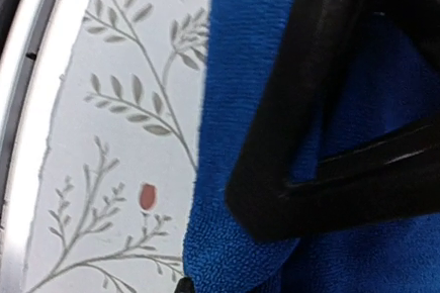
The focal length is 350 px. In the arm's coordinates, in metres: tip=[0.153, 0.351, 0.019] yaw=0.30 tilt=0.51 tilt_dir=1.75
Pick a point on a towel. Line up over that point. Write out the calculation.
Towel: at (391, 280)
Going straight down, the gripper lands at: (214, 291)
Error right in the picture ≈ 0.064 m
Error up in the picture ≈ -0.008 m (measured parallel to the ground, though from here the point appears above the landing spot)
Picture right, in the arm's axes = (cos(yaw), sin(yaw)) = (cos(0.30), sin(0.30)) = (0.955, 0.296)
Picture up, in the arm's axes = (-sin(yaw), cos(yaw)) = (-0.296, 0.955)
Move = error right * picture right + error up * picture up = 0.064 * (0.955, 0.296) + (-0.008) * (-0.296, 0.955) = (0.063, 0.011) m
Goal = tip + move = (0.153, 0.351) + (0.063, 0.011) = (0.216, 0.362) m
Distance to move = sqrt(0.063^2 + 0.011^2) = 0.064 m
Lined up already (within 0.02 m)? 0.064 >= 0.02, so no
